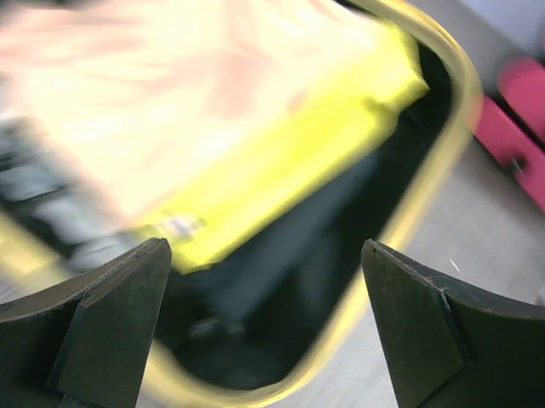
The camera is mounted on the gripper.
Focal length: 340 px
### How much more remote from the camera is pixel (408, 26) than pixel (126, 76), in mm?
74 millimetres.

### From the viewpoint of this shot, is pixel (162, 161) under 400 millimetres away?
Yes.

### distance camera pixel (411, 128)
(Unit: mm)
348 millimetres.

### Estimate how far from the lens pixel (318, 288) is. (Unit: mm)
304 millimetres.

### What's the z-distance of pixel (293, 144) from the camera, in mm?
281 millimetres.

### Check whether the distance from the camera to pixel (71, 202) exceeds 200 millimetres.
Yes.

